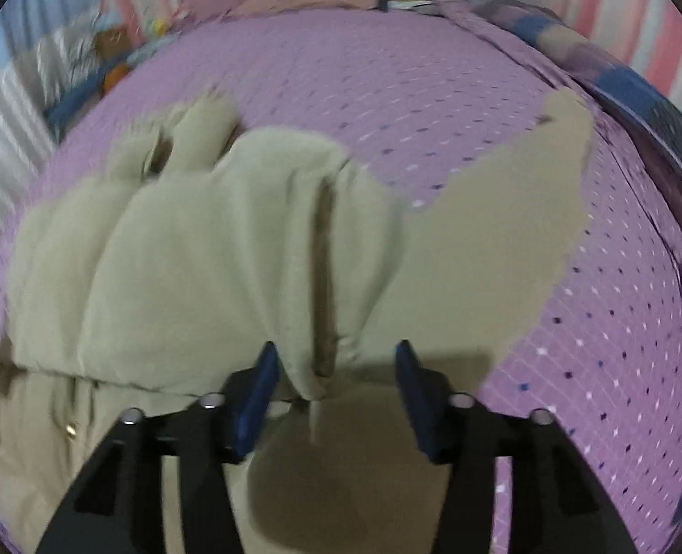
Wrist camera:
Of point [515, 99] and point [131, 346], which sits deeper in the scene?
point [515, 99]
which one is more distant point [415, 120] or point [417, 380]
point [415, 120]
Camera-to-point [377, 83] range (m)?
0.402
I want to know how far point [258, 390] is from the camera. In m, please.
0.090
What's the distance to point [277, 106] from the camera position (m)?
0.369
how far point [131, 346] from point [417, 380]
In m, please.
0.177
